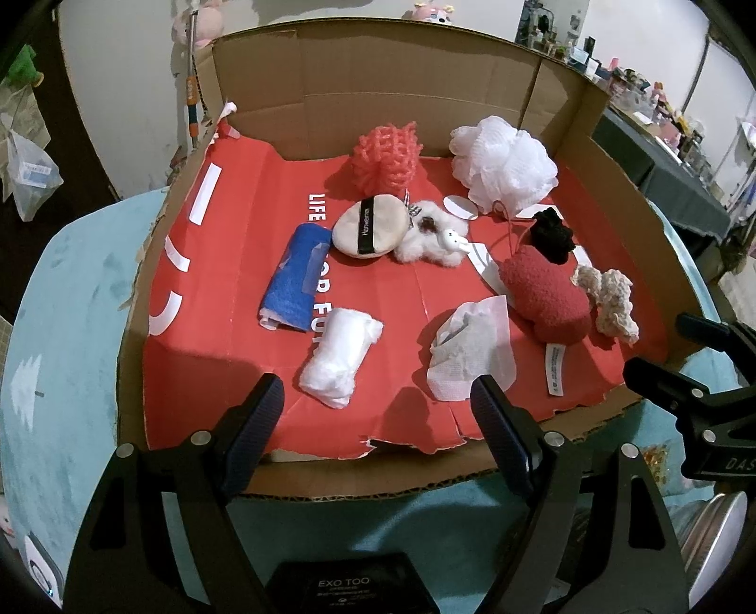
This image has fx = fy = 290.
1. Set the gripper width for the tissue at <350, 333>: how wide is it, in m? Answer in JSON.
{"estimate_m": 0.023}
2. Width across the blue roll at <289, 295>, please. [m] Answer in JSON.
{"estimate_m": 0.026}
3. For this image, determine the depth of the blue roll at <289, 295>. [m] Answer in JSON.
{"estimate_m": 0.156}
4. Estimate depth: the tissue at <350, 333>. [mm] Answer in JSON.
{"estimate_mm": 142}
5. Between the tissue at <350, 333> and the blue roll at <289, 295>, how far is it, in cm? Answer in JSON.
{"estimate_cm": 4.2}
